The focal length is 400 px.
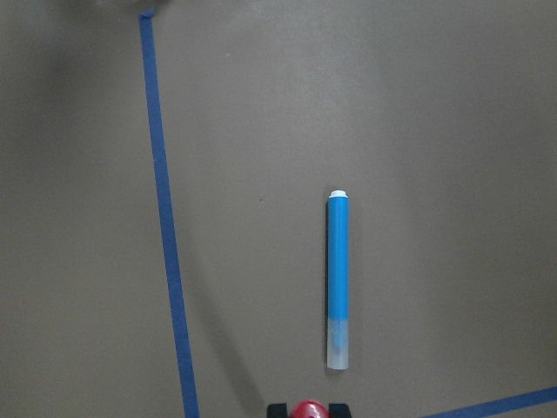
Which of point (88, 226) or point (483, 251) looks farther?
point (483, 251)

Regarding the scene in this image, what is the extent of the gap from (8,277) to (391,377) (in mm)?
292

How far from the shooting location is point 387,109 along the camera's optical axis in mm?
347

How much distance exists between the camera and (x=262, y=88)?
0.339m

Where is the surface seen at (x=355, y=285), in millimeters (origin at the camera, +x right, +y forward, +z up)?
(60, 316, -58)

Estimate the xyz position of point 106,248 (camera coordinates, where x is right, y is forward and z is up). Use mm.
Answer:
(-129, 302, -28)

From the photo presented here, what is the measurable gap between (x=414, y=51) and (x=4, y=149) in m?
0.349

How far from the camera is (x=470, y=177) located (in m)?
0.344

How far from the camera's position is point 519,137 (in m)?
0.355

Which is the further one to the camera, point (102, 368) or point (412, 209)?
point (412, 209)

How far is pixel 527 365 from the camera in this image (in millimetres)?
318

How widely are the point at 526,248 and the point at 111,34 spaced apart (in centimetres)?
38.9

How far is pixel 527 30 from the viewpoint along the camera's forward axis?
0.377 metres

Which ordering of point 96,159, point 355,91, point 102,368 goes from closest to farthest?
point 102,368, point 96,159, point 355,91

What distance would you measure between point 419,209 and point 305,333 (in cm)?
13.6

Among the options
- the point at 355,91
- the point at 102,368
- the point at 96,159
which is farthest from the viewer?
the point at 355,91

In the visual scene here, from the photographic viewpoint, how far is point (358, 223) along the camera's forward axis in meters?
0.326

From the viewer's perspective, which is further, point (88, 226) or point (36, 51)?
point (36, 51)

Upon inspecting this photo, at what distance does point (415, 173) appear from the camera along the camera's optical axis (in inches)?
13.35

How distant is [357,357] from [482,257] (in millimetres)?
133

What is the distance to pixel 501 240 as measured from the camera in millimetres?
336

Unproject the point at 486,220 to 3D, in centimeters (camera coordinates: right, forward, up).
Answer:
(17.4, 33.8, -0.8)

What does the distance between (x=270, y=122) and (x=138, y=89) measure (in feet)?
0.360
